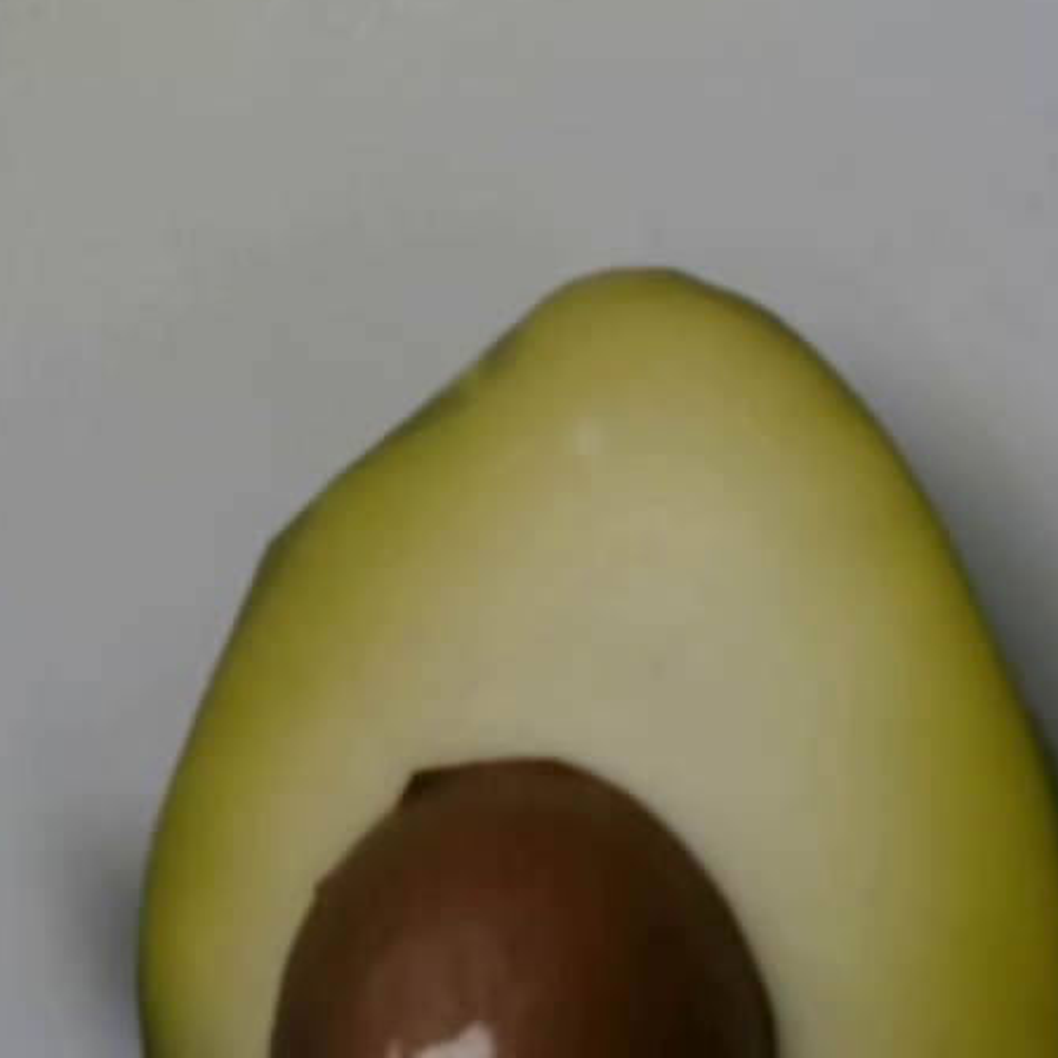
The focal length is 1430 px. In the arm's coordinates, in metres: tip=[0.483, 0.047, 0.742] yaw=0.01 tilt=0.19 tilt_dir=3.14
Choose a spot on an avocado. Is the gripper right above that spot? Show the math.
Avocado: pixel (639, 587)
Where the gripper would land: (437, 851)
Offset right in the image ≈ 0.015 m
Offset up in the image ≈ 0.028 m
Image right, in the arm's axes = (cos(yaw), sin(yaw)) = (cos(0.01), sin(0.01)) = (1.000, 0.010)
Image up, in the arm's axes = (-sin(yaw), cos(yaw)) = (-0.010, 1.000)
Move = offset right × image right + offset up × image up = 0.015 × (1.000, 0.010) + 0.028 × (-0.010, 1.000) = (0.015, 0.028) m
Goal = tip + move = (0.483, 0.047) + (0.015, 0.028) = (0.498, 0.075) m
Distance to move = √(0.015² + 0.028²) = 0.032 m
Lined up (within 0.02 m)? 0.032 ≥ 0.02, so no
